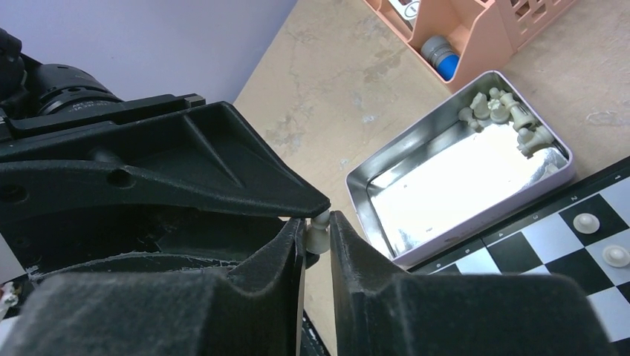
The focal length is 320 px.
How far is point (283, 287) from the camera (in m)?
0.06
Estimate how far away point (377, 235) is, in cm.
36.7
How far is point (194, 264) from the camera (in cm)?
15.1
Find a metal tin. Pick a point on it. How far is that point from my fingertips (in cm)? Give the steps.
Where the fingertips would meet: at (317, 216), depth ≈ 15.0 cm
Metal tin: at (447, 179), depth ≈ 34.7 cm
Forward = object depth − fingertip depth = 34.7 − 15.0 = 19.7 cm
Right of the fingertips ≈ 13.8 cm
Down from the fingertips ≈ -1.9 cm
Total distance = √(forward² + right² + down²) = √(19.7² + 13.8² + (-1.9)²) = 24.1 cm
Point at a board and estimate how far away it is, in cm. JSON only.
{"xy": [534, 244], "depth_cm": 27.2}
